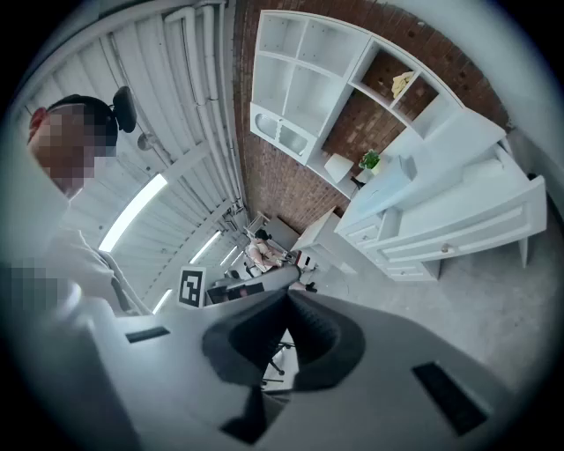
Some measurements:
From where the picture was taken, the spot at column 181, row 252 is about 287 cm away.
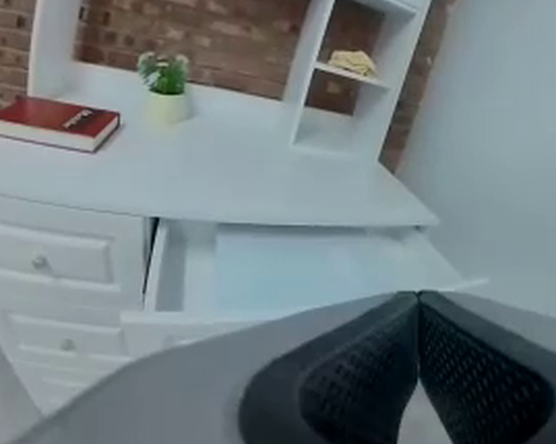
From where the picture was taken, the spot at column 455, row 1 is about 94 cm away.
